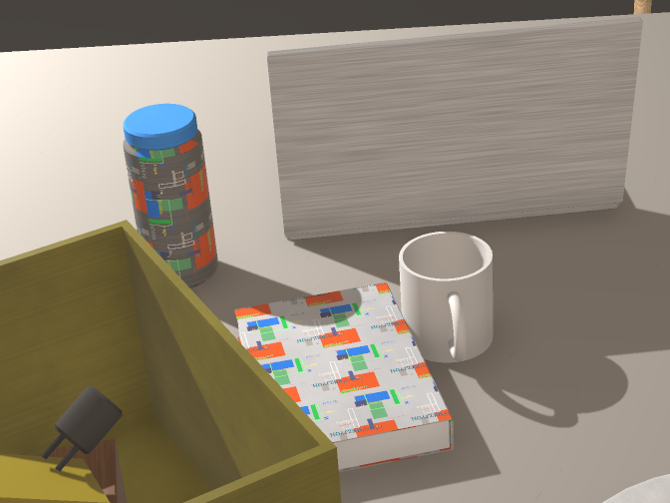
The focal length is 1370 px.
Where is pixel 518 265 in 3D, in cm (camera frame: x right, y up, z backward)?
(16.1, -1.3, -119.8)

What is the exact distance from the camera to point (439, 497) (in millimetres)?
952

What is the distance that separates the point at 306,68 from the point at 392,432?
33.0 cm

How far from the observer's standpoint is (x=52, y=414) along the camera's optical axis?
100.2cm

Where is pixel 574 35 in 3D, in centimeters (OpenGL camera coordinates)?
(20.0, 18.0, -113.9)

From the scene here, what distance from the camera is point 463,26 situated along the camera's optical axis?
1.66 metres

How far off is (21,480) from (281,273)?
423mm

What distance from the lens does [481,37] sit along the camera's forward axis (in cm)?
113.2

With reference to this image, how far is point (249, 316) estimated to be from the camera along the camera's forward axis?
110.7 cm

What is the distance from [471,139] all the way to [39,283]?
42.8 centimetres

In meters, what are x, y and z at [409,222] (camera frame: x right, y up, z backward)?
(0.068, 0.027, -1.256)

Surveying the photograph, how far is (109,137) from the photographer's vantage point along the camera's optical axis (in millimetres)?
1467

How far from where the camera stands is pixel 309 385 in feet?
3.36

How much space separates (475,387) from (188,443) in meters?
0.23

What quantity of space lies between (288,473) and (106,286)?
0.30 meters

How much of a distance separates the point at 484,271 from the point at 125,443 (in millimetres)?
302

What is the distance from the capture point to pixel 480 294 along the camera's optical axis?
3.484 ft

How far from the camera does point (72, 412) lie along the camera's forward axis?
859 mm
